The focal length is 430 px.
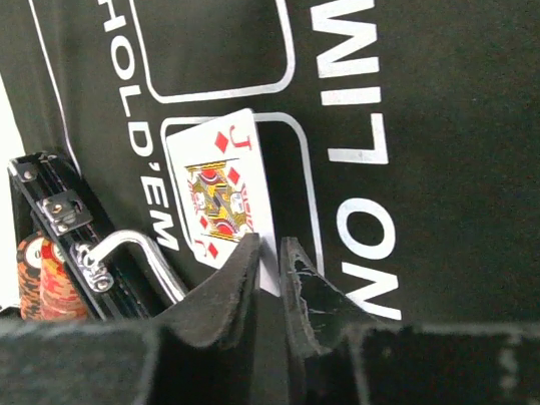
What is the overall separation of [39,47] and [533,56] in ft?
0.978

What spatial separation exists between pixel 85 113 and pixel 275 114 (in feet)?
0.542

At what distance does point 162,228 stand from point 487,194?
17.9 centimetres

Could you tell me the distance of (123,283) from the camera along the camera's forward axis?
0.260 meters

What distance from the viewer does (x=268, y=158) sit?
0.163 metres

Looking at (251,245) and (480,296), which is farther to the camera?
(251,245)

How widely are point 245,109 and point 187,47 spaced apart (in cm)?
4.8

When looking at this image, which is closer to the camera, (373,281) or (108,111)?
(373,281)

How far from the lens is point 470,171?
11.0cm

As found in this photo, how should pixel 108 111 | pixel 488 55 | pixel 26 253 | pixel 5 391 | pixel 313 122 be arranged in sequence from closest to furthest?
pixel 5 391
pixel 488 55
pixel 313 122
pixel 108 111
pixel 26 253

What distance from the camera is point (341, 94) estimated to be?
130 millimetres

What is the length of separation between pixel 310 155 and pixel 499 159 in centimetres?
6.1

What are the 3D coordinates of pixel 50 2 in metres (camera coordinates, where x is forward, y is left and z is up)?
(0.253, 0.130, 0.119)

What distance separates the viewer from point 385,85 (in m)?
0.119

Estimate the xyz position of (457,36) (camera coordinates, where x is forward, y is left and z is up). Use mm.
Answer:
(101, -45, 40)

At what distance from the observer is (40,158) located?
0.295 m

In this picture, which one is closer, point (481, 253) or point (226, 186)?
point (481, 253)

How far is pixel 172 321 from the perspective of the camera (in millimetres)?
81

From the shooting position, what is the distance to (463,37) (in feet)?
0.330

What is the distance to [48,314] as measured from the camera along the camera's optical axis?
31.7 cm

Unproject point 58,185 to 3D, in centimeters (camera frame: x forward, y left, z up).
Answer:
(28.7, 14.1, 1.1)

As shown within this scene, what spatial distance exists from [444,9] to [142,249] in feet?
0.683

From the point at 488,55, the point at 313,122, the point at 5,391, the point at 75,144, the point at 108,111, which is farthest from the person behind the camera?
the point at 75,144
